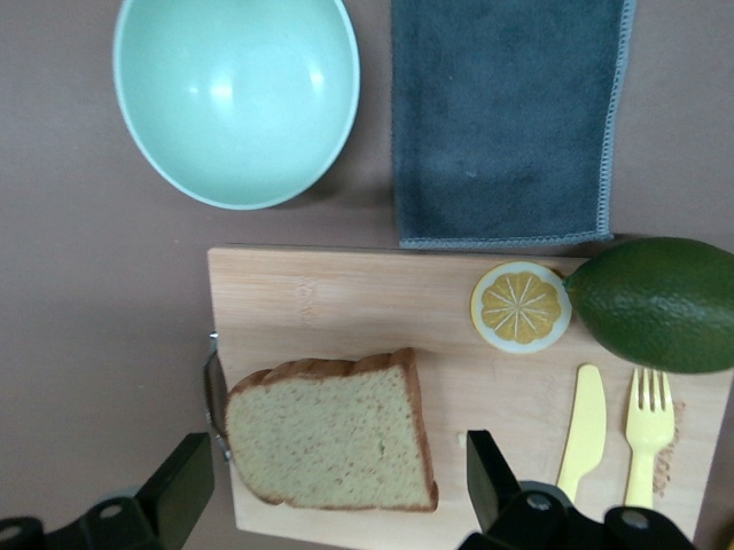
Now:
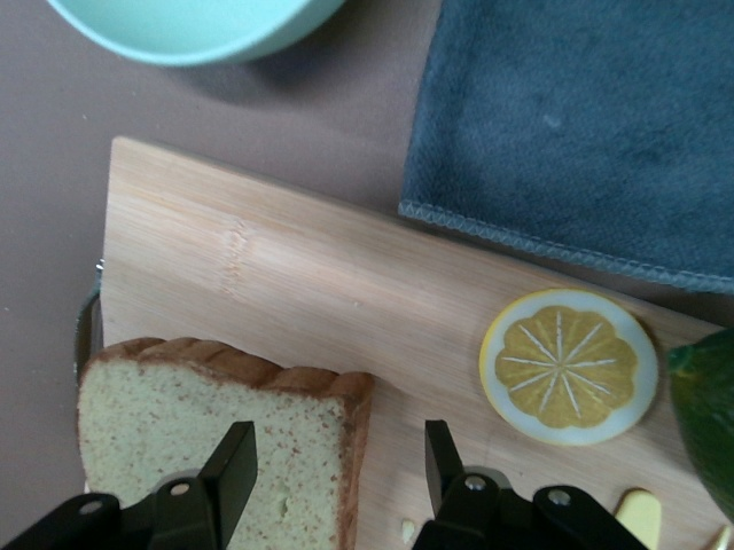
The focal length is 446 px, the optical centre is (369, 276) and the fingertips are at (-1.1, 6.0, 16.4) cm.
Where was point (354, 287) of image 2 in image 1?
[386, 297]
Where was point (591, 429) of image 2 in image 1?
[546, 337]
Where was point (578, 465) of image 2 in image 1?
[547, 361]
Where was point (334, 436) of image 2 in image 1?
[401, 389]
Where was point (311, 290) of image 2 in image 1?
[360, 307]
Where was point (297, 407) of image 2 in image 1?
[374, 379]
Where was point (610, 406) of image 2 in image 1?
[552, 320]
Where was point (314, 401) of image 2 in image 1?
[384, 372]
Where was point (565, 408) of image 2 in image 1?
[528, 330]
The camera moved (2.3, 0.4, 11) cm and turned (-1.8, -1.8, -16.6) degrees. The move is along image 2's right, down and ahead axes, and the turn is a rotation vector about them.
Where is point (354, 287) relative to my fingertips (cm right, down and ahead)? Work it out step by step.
Match in image 1: (386, 297)
Lens distortion: small
Corrected for the turn = (386, 297) rotated by (1.8, 1.8, 16.6) degrees = (395, 289)
Shift in x = 395 − 354 = 41 px
Pixels from centre = 395 − 369 = 26 px
Depth = (focal length × move right − pixels from centre × move ahead) ÷ shift = (446 × 2.3 − 26 × 11) ÷ 41 = (1025.8 − 286) ÷ 41 = 739.8 ÷ 41 = 18.0 cm
Right of the camera = (x − centre x) × depth ÷ focal length = (354 − 369) × 18.0 ÷ 446 = -0.6 cm
Down from the camera = (y − centre y) × depth ÷ focal length = (287 − 276) × 18.0 ÷ 446 = 0.4 cm
Offset = (right, down, depth) − fingertips = (-0.6, 0.4, 18.0) − (-1.1, 6.0, 16.4) = (0.5, -5.6, 1.6) cm
Between the fingers? no
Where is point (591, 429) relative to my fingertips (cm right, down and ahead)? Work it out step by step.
Match in image 1: (546, 337)
Lens distortion: small
Corrected for the turn = (546, 337) rotated by (1.8, 1.8, 16.6) degrees = (538, 374)
Shift in y = 374 − 429 = -55 px
Pixels from centre = 374 − 276 = 98 px
Depth = (focal length × move down − pixels from centre × move ahead) ÷ shift = (446 × 0.4 − 98 × 11) ÷ (-55) = (178.4 − 1078) ÷ (-55) = -899.6 ÷ (-55) = 16.4 cm
Right of the camera = (x − centre x) × depth ÷ focal length = (591 − 369) × 16.4 ÷ 446 = 8.2 cm
Down from the camera = (y − centre y) × depth ÷ focal length = (429 − 276) × 16.4 ÷ 446 = 5.6 cm
Offset = (right, down, depth) − fingertips = (8.2, 5.6, 16.4) − (-1.1, 6.0, 16.4) = (9.3, -0.4, 0.0) cm
Between the fingers? no
